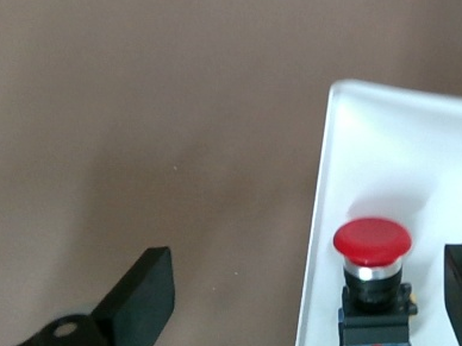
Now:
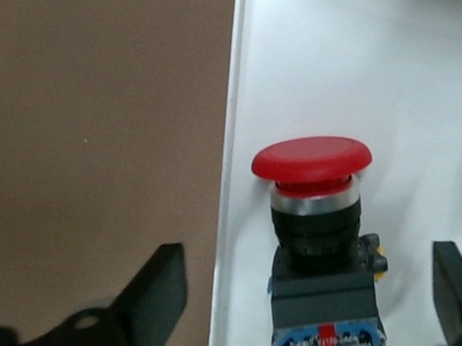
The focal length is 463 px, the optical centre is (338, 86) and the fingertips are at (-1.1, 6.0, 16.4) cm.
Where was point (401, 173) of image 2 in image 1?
[428, 244]
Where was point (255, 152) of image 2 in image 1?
[335, 230]
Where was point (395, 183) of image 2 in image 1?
[424, 251]
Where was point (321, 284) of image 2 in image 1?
[374, 320]
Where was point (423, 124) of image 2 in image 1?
[446, 213]
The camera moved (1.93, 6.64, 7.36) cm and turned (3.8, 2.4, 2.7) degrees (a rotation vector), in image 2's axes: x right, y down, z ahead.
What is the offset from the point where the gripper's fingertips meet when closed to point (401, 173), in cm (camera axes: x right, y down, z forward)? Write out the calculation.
Same point in image 1: (428, 244)
Lens distortion: small
Without the rotation = (428, 244) rotated by (-3.8, -2.4, -2.7) degrees = (418, 274)
Disparity in y = 274 − 173 = 101 px
Pixels from centre = 274 − 86 = 188 px
Depth = (focal length × move down − pixels from centre × move ahead) ÷ disparity = (463 × 6.64 − 188 × 7.36) ÷ 101 = (3074.32 − 1383.68) ÷ 101 = 1690.64 ÷ 101 = 16.7 cm
Right of the camera = (x − centre x) × depth ÷ focal length = (401 − 338) × 16.7 ÷ 463 = 2.3 cm
Down from the camera = (y − centre y) × depth ÷ focal length = (173 − 86) × 16.7 ÷ 463 = 3.1 cm
Offset = (right, down, depth) − fingertips = (2.3, 3.1, 16.7) − (-1.1, 6.0, 16.4) = (3.4, -2.9, 0.3) cm
If I closed now, would that point be between the fingertips? no
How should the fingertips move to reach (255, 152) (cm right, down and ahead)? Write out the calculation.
Same point in image 1: (335, 230)
Lens distortion: small
Without the rotation = (335, 230) rotated by (-3.8, -2.4, -2.7) degrees = (323, 265)
Disparity in y = 265 − 152 = 113 px
Pixels from centre = 265 − 86 = 179 px
Depth = (focal length × move down − pixels from centre × move ahead) ÷ disparity = (463 × 6.64 − 179 × 7.36) ÷ 113 = (3074.32 − 1317.44) ÷ 113 = 1756.88 ÷ 113 = 15.5 cm
Right of the camera = (x − centre x) × depth ÷ focal length = (255 − 338) × 15.5 ÷ 463 = -2.8 cm
Down from the camera = (y − centre y) × depth ÷ focal length = (152 − 86) × 15.5 ÷ 463 = 2.2 cm
Offset = (right, down, depth) − fingertips = (-2.8, 2.2, 15.5) − (-1.1, 6.0, 16.4) = (-1.7, -3.8, -0.9) cm
If I closed now, would that point be between the fingertips? no
